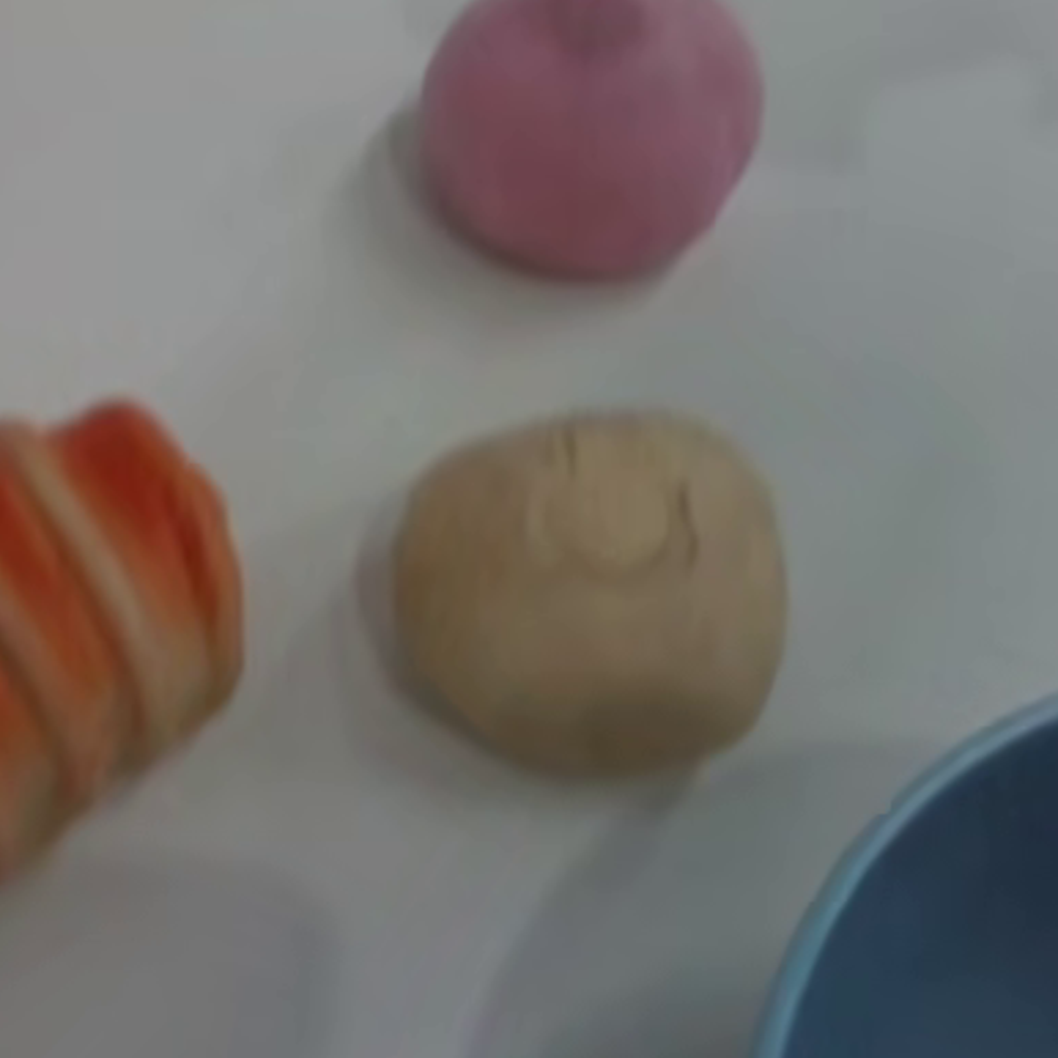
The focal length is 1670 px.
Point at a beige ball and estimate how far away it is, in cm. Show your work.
Pixel: (587, 557)
Edge pixels: (399, 614), (784, 579)
Size in pixels = √((784 − 399)² + (614 − 579)²) = 387 px
Real size ≈ 5.9 cm
Depth = focal length × real size ÷ size in pixels = 1670 × 5.9 ÷ 387 = 25.5 cm
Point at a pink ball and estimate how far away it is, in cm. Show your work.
Pixel: (593, 89)
Edge pixels: (445, 40), (732, 183)
Size in pixels = √((732 − 445)² + (183 − 40)²) = 321 px
Real size ≈ 6.0 cm
Depth = focal length × real size ÷ size in pixels = 1670 × 6.0 ÷ 321 = 31.2 cm
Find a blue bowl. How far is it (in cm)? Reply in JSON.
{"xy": [1037, 914], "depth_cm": 22.2}
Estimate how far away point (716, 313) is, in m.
0.32
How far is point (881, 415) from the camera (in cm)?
30.9
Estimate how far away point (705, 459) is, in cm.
25.4
